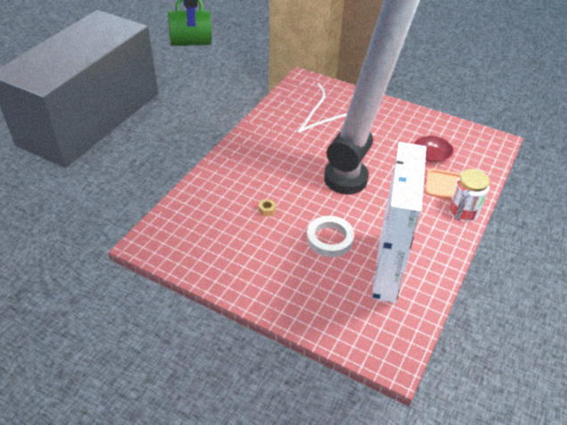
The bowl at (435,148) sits 5.4 feet from the camera.
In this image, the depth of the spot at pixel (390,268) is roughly 4.0 feet.
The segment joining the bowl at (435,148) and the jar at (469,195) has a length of 1.0 feet.
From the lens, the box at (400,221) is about 3.6 feet away.
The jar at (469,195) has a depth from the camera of 4.6 feet.
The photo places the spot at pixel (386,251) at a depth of 3.9 feet.
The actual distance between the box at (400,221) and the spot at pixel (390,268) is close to 0.5 feet.
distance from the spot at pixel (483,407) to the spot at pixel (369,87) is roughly 3.7 feet
